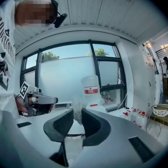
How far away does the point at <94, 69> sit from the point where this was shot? ~129.4 cm.
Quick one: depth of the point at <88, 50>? ~134.5 cm.
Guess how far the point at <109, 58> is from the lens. ~131.9 cm.
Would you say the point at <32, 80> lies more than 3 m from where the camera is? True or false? False.
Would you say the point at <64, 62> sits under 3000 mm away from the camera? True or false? True.
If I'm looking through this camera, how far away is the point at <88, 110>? ~9.3 cm.
